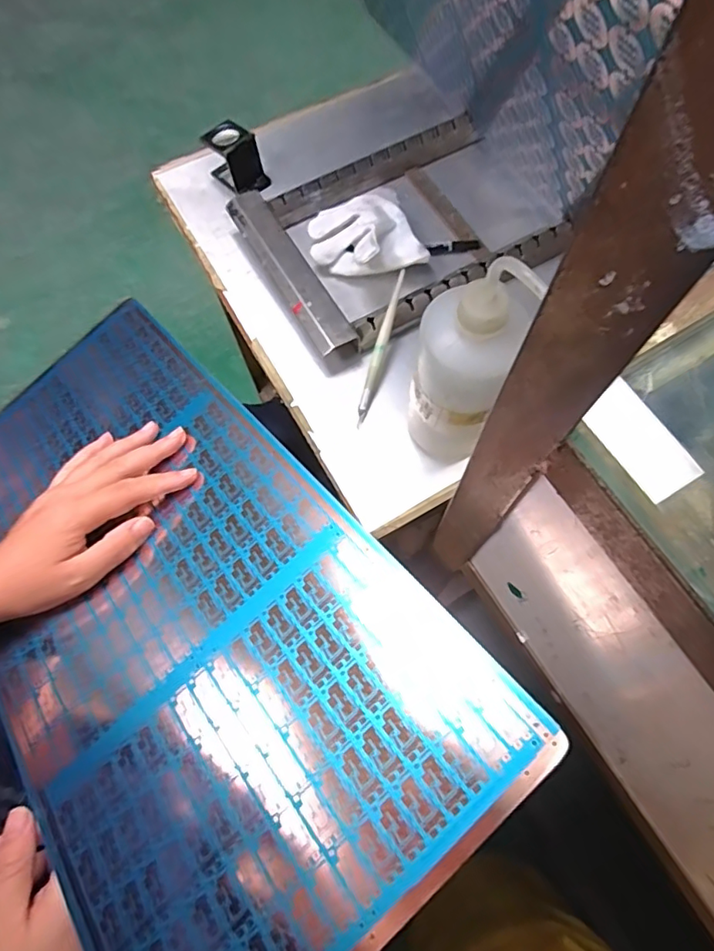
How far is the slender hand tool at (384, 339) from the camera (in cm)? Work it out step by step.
Edges: (401, 270), (360, 425)
Real span parallel to the image plane ≈ 14.3 cm
Apparent span = √((401 - 360)² + (425 - 270)²) = 160 px
Focal length ≈ 550 px
Distance from the camera = focal length × real span / apparent span = 550 × 14.3 / 160 = 49.2 cm
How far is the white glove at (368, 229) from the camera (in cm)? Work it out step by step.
Edges: (309, 253), (430, 253)
Real span parallel to the image plane ≈ 11.6 cm
Apparent span = 430 - 309 = 121 px
Distance from the camera = focal length × real span / apparent span = 550 × 11.6 / 121 = 52.7 cm
